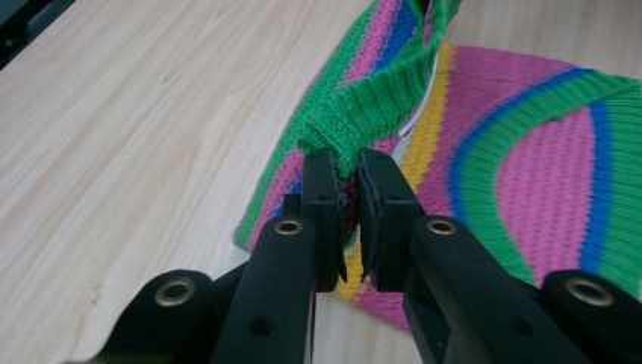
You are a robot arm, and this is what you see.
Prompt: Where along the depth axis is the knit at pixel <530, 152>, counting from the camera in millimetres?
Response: 167 mm

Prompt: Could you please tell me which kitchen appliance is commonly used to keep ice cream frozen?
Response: A freezer

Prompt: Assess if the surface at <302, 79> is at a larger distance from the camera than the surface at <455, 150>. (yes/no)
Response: Yes

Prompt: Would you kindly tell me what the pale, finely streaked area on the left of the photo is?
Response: It is a flat surface with a light wood-grain look.

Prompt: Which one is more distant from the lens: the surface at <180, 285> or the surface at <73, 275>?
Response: The surface at <73, 275>

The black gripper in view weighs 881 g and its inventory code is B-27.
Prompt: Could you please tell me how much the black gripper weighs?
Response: The black gripper weighs 881 g.

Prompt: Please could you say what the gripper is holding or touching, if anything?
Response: A striped knitted item, by its green part

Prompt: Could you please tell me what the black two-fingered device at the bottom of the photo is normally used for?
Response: It is normally used for grasping and moving objects.

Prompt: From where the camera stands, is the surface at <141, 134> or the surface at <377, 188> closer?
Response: The surface at <377, 188>

